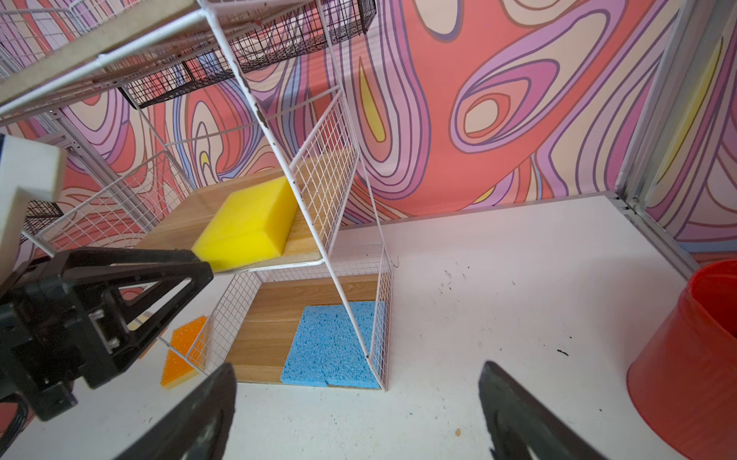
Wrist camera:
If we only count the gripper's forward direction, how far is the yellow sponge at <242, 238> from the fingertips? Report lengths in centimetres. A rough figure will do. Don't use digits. Twelve centimetres
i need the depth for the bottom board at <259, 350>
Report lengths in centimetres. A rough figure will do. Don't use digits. Forty-five centimetres
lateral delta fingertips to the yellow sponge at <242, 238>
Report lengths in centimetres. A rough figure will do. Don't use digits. Left: nine centimetres
